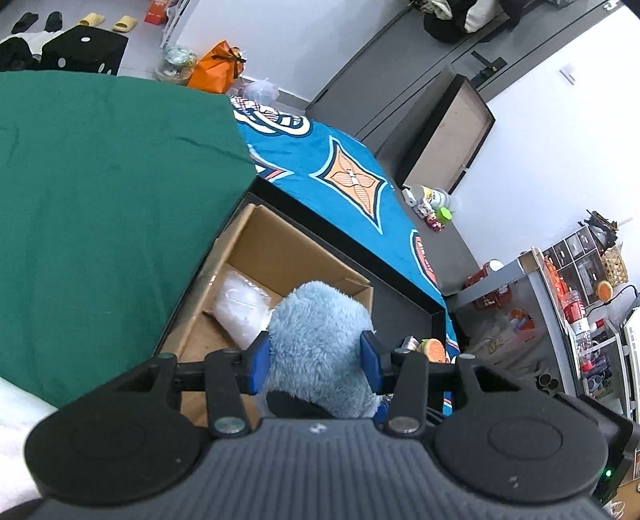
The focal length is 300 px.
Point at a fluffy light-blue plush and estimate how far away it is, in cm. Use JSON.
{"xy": [318, 343], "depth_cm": 13.9}
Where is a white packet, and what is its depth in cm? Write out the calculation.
Pixel: (242, 308)
Opposite edges: (221, 326), (258, 287)
Size in pixels = √((258 - 221)² + (326 - 287)²) = 54 px
True size ≈ 5.2 cm
Distance = focal length · true size / size in pixels = 300 · 5.2 / 54 = 28.9 cm
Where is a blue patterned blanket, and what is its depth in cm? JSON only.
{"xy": [340, 172], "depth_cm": 61.8}
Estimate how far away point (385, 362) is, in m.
0.11
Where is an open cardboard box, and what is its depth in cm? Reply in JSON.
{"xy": [279, 247], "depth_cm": 30.5}
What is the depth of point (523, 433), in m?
0.05
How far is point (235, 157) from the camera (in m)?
0.45
